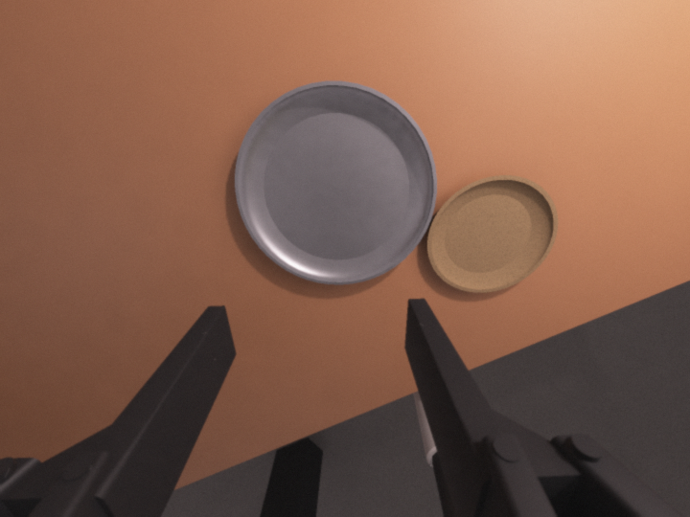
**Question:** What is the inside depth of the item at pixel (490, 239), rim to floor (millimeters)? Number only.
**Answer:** 11

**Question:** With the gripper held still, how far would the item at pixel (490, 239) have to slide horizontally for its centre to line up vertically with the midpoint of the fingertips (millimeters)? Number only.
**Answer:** 178

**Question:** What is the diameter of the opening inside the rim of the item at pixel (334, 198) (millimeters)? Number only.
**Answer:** 214

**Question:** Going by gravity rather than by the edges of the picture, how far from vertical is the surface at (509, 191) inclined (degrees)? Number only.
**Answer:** 69

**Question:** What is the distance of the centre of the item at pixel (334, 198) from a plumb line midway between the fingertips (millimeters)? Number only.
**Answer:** 11

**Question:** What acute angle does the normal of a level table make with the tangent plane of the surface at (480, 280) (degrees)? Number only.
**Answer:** 65

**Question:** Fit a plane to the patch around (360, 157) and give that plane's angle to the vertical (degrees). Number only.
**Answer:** 90

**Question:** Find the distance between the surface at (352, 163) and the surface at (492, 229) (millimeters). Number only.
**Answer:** 183

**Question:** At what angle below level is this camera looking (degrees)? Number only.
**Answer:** 65

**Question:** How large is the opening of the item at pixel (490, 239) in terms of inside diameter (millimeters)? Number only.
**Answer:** 137

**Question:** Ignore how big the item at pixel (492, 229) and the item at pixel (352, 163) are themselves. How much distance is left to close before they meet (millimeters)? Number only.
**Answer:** 6

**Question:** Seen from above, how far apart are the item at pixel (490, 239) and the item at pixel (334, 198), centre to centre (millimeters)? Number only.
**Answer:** 188

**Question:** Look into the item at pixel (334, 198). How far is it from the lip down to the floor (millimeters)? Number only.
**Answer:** 18

